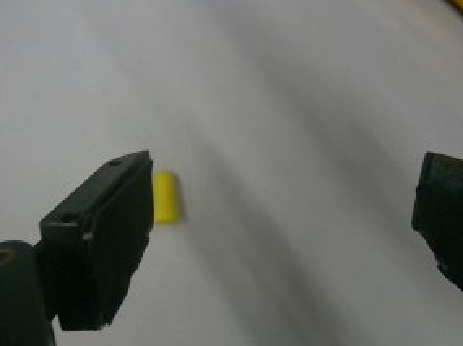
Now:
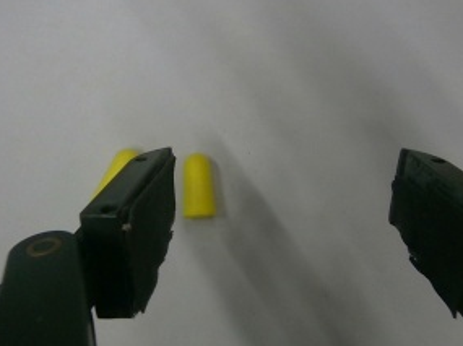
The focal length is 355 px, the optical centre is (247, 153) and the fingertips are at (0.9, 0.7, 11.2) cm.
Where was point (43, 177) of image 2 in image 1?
[33, 193]
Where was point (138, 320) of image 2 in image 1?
[107, 331]
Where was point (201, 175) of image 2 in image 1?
[165, 186]
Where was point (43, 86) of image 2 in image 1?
[33, 116]
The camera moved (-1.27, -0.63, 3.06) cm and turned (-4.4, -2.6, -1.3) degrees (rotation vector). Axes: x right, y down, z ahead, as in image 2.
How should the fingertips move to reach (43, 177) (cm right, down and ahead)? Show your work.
In image 1: (33, 193)
Lens distortion: small
Corrected for the turn = (33, 193) rotated by (4.4, 2.6, 1.3) degrees = (55, 160)
Parallax in y = 160 - 177 = -17 px
Pixels from centre = 160 - 153 = 7 px
Depth = (focal length · move down - pixels from centre · move ahead) / parallax = (355 · (-0.63) - 7 · 3.06) / (-17) = (-223.65 - 21.42) / (-17) = -245.07 / (-17) = 14.4 cm
Right of the camera = (x - centre x) · depth / focal length = (43 - 247) · 14.4 / 355 = -8.3 cm
Down from the camera = (y - centre y) · depth / focal length = (177 - 153) · 14.4 / 355 = 1.0 cm
From the fingertips = (right, down, depth) - fingertips = (-8.3, 1.0, 14.4) - (0.9, 0.7, 11.2) = (-9.2, 0.3, 3.2) cm
Between the fingers? no
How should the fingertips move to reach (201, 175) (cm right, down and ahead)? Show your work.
In image 1: (165, 186)
Lens distortion: small
Corrected for the turn = (165, 186) rotated by (4.4, 2.6, 1.3) degrees = (182, 157)
Parallax in x = 182 - 201 = -19 px
Pixels from centre = 182 - 247 = -65 px
Depth = (focal length · move right - pixels from centre · move ahead) / parallax = (355 · (-1.27) - (-65) · 3.06) / (-19) = (-450.85 - (-198.9)) / (-19) = -251.95 / (-19) = 13.3 cm
Right of the camera = (x - centre x) · depth / focal length = (201 - 247) · 13.3 / 355 = -1.7 cm
Down from the camera = (y - centre y) · depth / focal length = (175 - 153) · 13.3 / 355 = 0.8 cm
From the fingertips = (right, down, depth) - fingertips = (-1.7, 0.8, 13.3) - (0.9, 0.7, 11.2) = (-2.6, 0.1, 2.1) cm
Between the fingers? no
